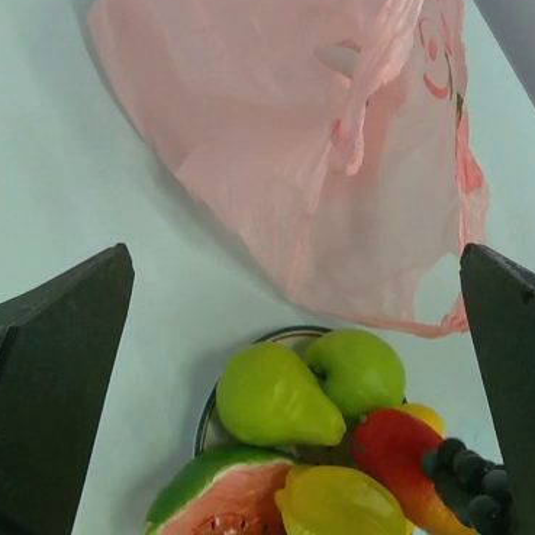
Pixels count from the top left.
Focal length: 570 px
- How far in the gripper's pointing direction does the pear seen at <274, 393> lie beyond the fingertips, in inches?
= 2.1
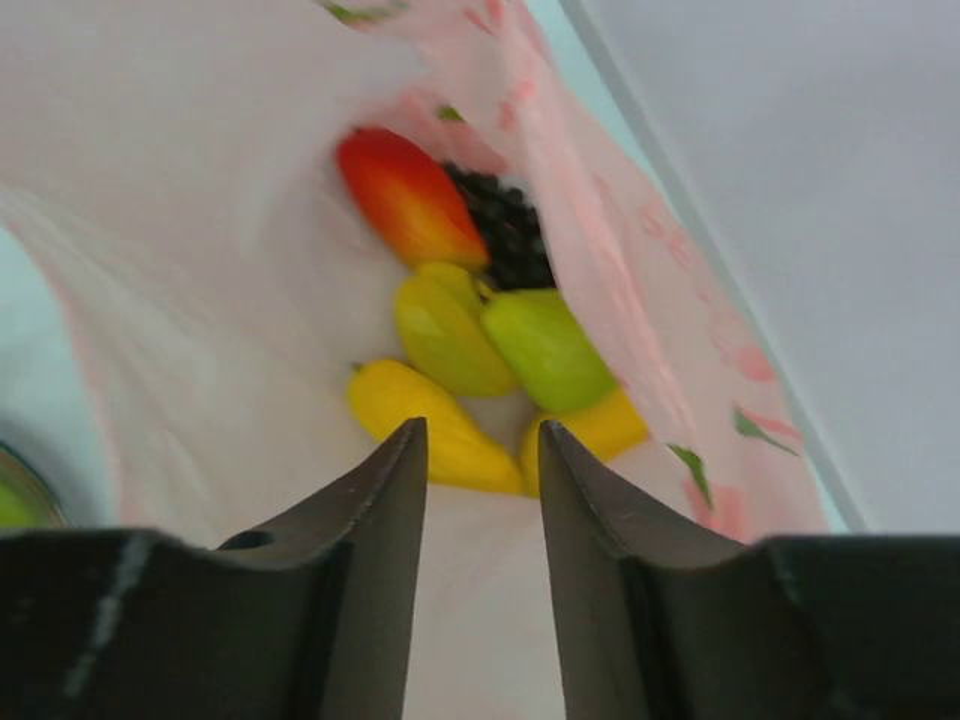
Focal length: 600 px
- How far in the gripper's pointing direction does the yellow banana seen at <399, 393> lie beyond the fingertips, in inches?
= 4.6
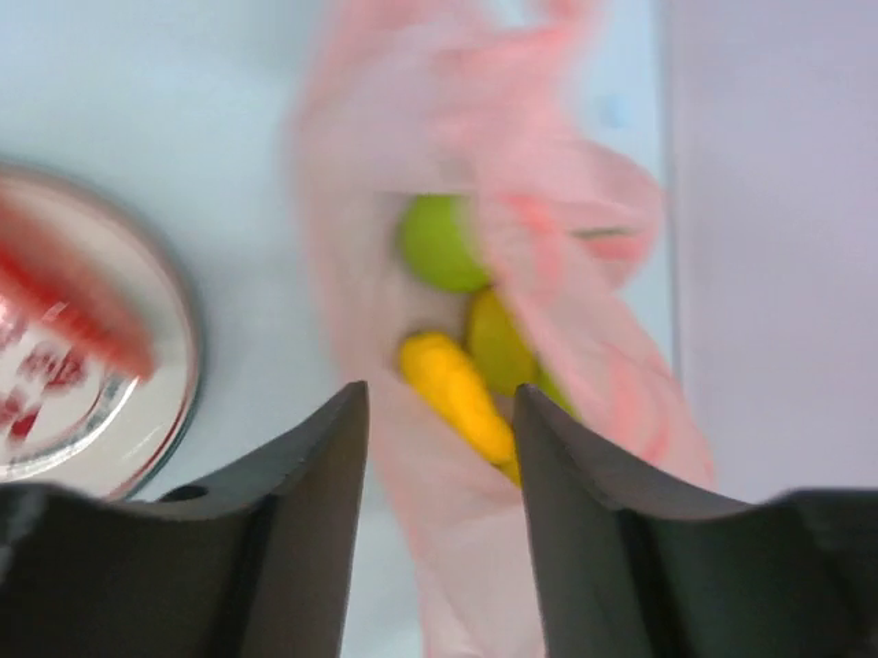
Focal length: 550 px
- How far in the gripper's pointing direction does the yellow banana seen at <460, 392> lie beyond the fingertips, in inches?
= 4.9
